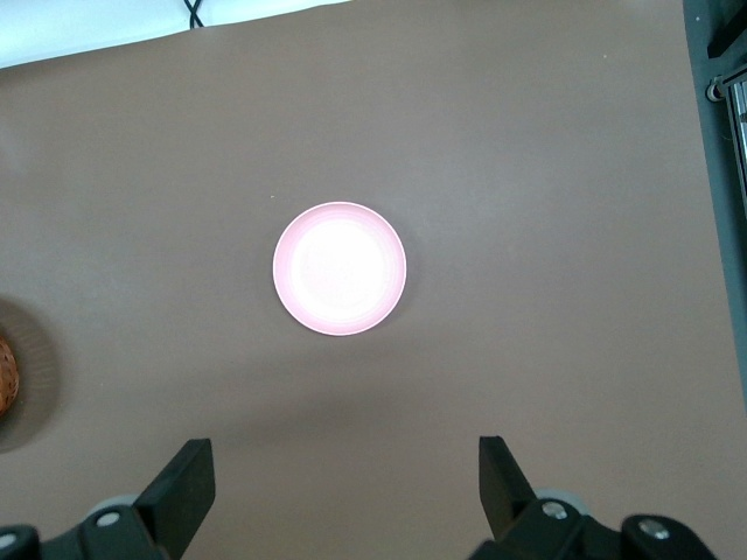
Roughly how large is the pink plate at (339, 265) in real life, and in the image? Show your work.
Real size ~ 19.8 cm
Opposite edges: (339, 202), (339, 335)
Size in the image = 335 - 202 = 133 px
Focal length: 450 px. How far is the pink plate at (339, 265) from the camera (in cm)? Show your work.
Depth = focal length * real size / size in the image = 450 * 19.8 / 133 = 67.0 cm
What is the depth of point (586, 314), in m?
0.694
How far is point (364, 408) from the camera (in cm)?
70.2
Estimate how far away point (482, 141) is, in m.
0.687
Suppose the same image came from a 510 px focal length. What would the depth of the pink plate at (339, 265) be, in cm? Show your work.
Depth = focal length * real size / size in the image = 510 * 19.8 / 133 = 75.9 cm
